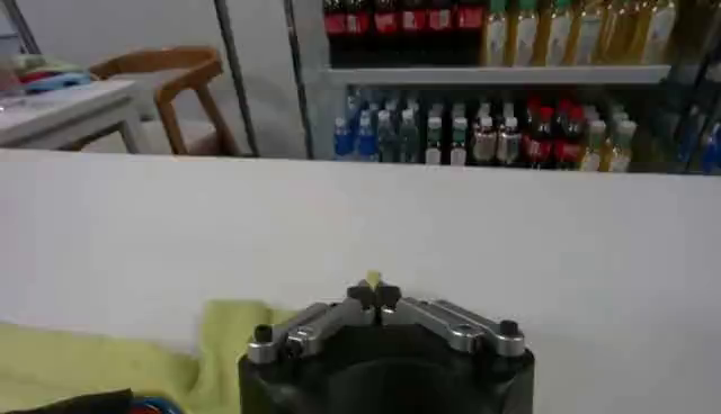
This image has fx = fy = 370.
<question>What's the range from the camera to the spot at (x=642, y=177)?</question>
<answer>approximately 33.8 centimetres</answer>
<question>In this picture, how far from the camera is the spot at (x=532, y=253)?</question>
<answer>approximately 26.5 centimetres</answer>
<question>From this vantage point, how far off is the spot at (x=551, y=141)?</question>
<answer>approximately 104.3 centimetres</answer>
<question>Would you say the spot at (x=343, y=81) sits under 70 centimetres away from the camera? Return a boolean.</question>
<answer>false</answer>
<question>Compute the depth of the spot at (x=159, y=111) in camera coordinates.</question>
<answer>approximately 116.3 centimetres</answer>
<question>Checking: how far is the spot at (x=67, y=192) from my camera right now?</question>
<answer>approximately 40.1 centimetres</answer>
